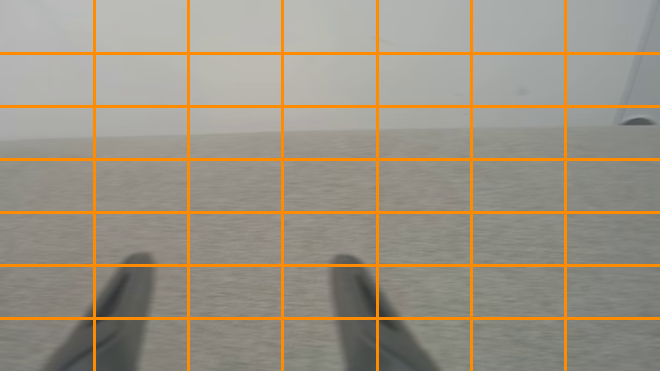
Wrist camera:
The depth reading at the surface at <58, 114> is 553 millimeters.
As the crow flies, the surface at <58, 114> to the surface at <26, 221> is 381 millimeters.
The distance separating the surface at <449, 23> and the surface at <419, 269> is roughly 363 millimeters.
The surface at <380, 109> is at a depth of 546 millimeters.
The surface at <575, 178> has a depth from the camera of 272 millimeters.
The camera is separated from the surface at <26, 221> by 239 millimeters.
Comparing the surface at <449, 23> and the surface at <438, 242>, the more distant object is the surface at <449, 23>.
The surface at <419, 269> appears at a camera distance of 203 millimeters.
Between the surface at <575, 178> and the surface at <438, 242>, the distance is 103 millimeters.
